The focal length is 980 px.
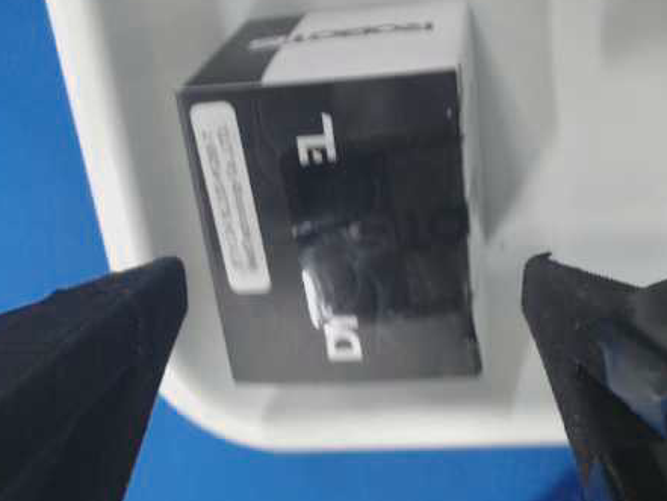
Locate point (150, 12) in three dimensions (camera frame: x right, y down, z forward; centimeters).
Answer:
(-3.6, -4.6, 19.2)

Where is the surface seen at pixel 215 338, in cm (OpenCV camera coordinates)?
(-2.4, 1.8, 20.3)

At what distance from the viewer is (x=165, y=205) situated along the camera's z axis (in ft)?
0.643

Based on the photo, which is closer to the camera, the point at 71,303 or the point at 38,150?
the point at 71,303

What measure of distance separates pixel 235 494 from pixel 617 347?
16.4 cm

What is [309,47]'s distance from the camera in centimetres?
17.4

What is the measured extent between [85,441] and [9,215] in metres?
0.122

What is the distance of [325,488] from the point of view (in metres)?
0.260

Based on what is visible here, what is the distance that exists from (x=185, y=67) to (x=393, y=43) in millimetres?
52

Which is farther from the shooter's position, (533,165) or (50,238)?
(50,238)

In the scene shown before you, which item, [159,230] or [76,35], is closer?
[76,35]

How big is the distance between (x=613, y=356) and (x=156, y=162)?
102 millimetres

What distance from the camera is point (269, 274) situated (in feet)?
0.561

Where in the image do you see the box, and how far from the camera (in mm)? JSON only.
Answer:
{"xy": [339, 192], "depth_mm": 163}

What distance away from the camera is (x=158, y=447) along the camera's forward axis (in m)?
0.260

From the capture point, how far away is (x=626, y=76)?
202 mm

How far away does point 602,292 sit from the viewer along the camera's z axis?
0.131 metres

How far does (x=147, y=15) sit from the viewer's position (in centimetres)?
19.1
